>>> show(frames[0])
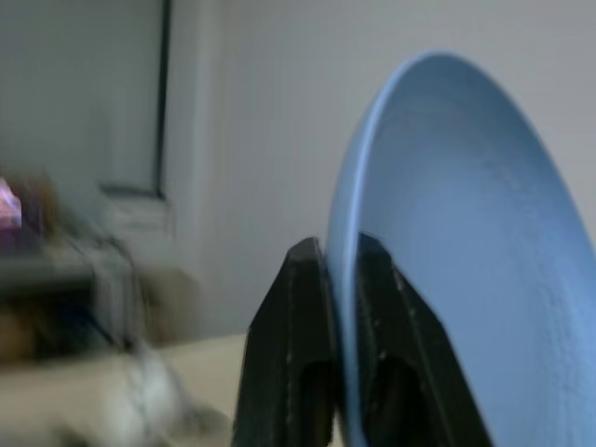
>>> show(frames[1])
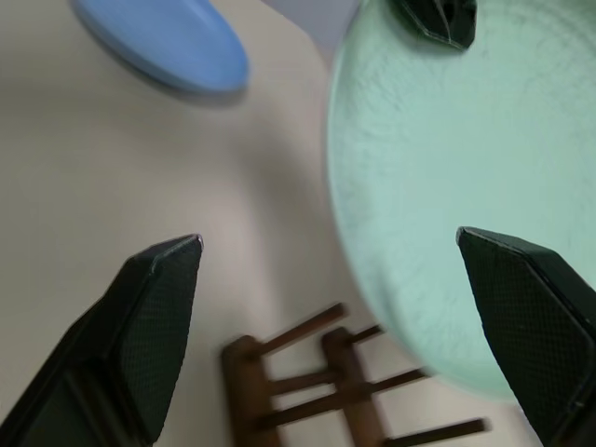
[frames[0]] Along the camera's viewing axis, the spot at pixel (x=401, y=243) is 13.0 cm out.
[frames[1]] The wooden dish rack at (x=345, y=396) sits 16.4 cm from the camera.
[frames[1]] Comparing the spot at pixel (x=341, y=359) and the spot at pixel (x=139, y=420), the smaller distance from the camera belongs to the spot at pixel (x=139, y=420).
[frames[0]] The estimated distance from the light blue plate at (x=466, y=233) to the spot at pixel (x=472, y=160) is 3.2 cm.
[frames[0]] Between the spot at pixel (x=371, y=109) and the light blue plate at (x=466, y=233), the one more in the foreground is the spot at pixel (x=371, y=109).
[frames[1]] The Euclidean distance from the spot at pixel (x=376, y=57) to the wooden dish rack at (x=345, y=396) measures 14.6 cm.
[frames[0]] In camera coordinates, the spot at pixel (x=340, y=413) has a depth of 6.5 cm.
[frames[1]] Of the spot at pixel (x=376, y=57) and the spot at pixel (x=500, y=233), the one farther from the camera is the spot at pixel (x=376, y=57).
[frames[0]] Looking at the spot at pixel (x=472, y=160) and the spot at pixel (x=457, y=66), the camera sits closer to the spot at pixel (x=457, y=66).
